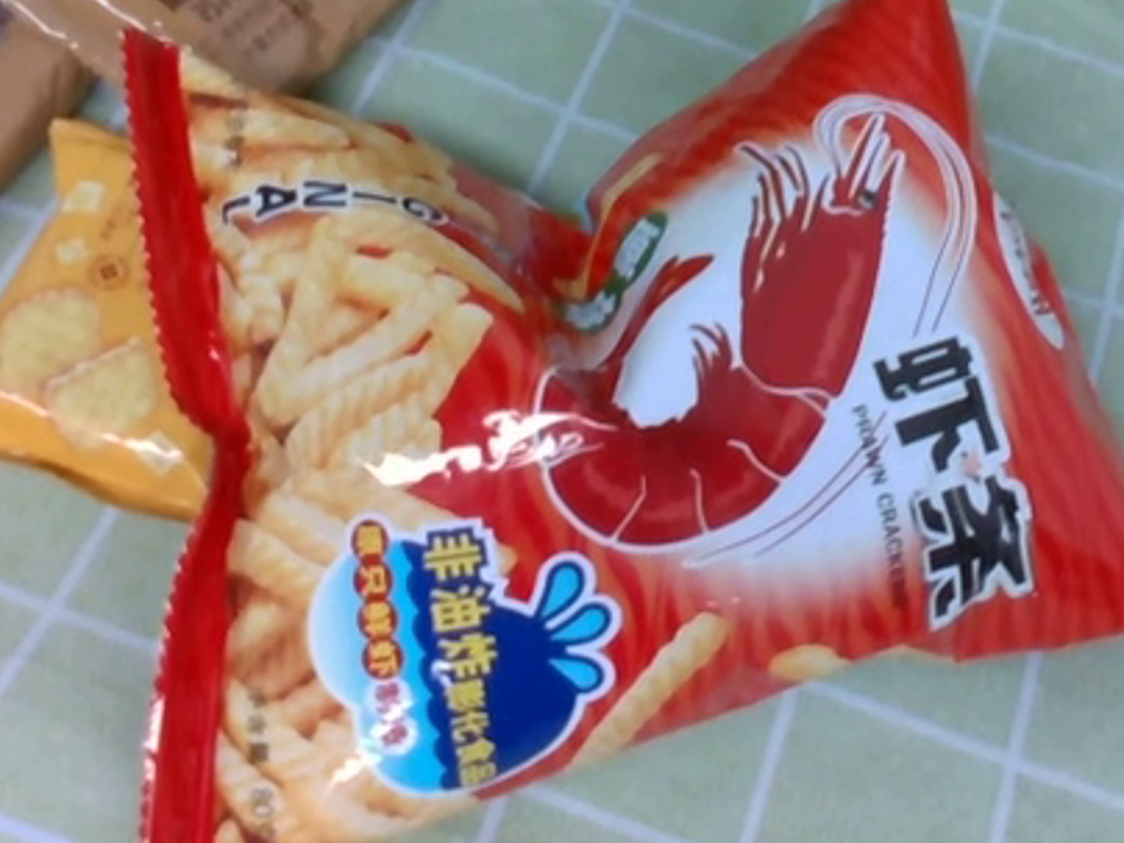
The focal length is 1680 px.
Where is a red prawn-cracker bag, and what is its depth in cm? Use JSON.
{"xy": [568, 488], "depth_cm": 29.7}
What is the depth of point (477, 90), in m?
0.434
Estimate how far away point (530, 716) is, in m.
0.303
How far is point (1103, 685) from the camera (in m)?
0.377
